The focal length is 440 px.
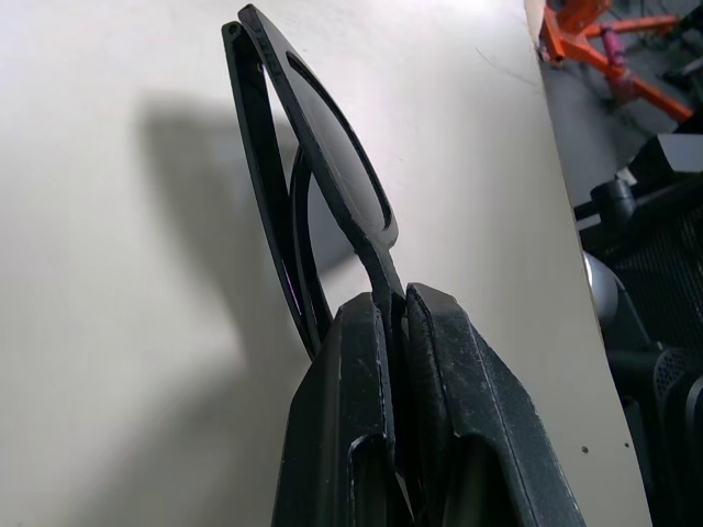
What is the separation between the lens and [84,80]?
4.52 inches

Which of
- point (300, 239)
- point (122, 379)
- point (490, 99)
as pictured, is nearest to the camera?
point (122, 379)

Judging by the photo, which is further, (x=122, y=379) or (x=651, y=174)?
(x=651, y=174)

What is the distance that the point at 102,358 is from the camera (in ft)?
0.300

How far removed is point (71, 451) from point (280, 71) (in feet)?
0.302

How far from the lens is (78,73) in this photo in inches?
4.52

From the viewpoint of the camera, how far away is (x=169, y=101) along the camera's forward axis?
123 mm

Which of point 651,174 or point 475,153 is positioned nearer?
point 475,153

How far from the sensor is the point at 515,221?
0.165 metres

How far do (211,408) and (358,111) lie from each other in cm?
10.9

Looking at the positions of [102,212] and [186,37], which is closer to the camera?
[102,212]

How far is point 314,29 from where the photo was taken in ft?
0.525

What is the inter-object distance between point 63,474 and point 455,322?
7.9 cm

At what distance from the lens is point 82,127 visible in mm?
109

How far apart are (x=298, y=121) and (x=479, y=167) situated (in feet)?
0.306

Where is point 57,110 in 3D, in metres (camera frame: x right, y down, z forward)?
(-0.075, -0.040, 0.109)

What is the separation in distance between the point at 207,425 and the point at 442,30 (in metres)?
0.189

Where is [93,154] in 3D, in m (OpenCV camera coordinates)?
(-0.065, -0.028, 0.108)

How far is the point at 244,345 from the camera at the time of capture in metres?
0.104

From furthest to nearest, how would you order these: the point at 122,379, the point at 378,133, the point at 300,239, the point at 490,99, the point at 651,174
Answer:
the point at 651,174 → the point at 490,99 → the point at 378,133 → the point at 300,239 → the point at 122,379

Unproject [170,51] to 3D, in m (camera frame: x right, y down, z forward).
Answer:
(-0.055, -0.065, 0.130)

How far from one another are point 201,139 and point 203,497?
91 mm

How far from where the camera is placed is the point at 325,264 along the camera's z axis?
0.405ft
